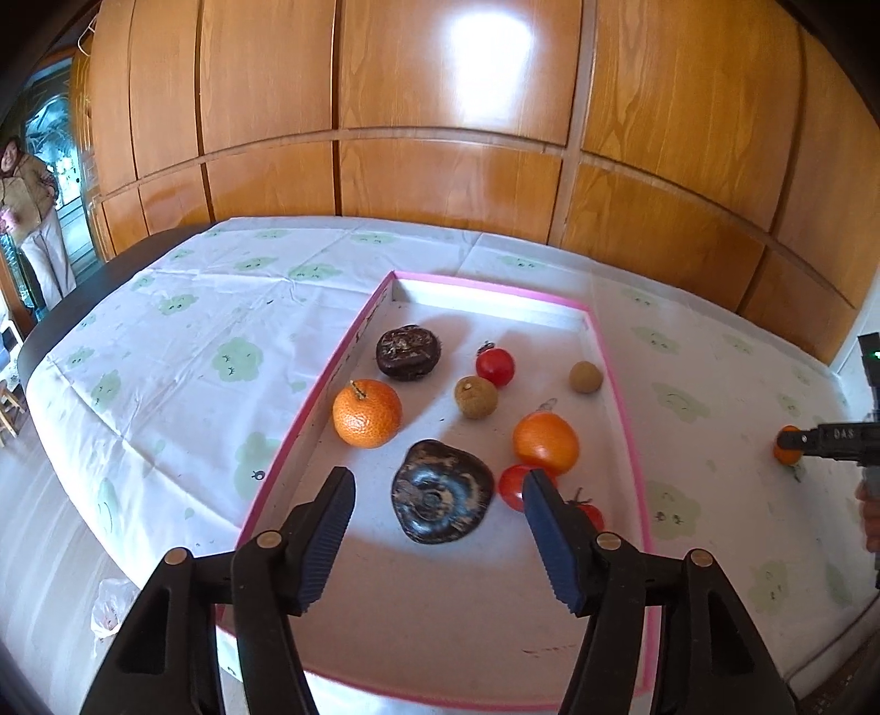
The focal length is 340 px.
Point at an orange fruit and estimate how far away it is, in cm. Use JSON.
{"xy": [368, 411], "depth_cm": 17.4}
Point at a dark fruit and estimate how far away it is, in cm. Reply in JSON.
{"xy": [441, 487], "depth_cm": 14.7}
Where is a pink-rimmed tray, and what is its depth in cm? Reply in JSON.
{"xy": [460, 624], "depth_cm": 12.8}
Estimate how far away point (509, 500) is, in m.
0.16
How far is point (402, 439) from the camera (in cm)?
20.3
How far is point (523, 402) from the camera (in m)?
0.23
